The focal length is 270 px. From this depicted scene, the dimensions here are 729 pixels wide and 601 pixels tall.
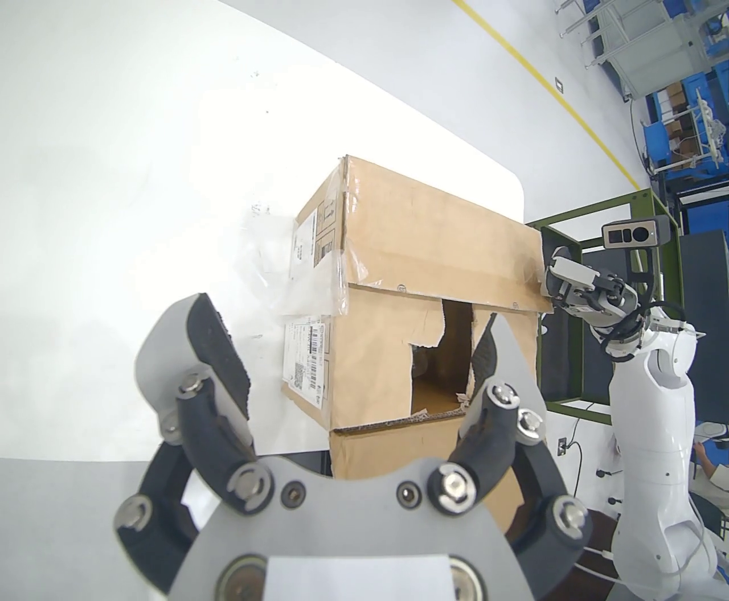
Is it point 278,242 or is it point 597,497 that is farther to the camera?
point 597,497

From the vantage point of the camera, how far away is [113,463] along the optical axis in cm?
26.9

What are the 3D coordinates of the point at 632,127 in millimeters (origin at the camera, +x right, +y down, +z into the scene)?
(3682, -2333, 3227)

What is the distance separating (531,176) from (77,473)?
96.77 inches

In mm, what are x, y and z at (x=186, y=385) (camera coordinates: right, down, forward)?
(-51, 25, 81)

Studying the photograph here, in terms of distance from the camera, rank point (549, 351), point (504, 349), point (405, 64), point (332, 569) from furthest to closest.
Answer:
point (405, 64) > point (549, 351) > point (504, 349) > point (332, 569)

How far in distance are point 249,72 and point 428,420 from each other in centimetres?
49.0

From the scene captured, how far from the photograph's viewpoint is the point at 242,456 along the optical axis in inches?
2.69

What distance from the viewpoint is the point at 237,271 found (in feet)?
1.116

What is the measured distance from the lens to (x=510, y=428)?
0.246 feet

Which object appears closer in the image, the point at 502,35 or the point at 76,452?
the point at 76,452

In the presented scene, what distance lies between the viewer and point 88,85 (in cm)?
26.9

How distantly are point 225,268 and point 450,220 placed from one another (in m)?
0.269

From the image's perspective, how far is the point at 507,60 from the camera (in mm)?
1809

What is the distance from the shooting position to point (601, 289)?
0.301m

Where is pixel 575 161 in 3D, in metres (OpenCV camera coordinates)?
(1.907, -1.225, 2.226)

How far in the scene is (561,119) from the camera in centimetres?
215.0

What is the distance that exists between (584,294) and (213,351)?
386 millimetres

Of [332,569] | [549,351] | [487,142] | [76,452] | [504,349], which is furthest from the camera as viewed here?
[487,142]

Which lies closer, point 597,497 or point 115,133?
point 115,133

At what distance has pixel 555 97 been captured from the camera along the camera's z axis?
212.0cm

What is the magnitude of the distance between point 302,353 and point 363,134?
369 millimetres

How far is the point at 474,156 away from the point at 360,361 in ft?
1.828
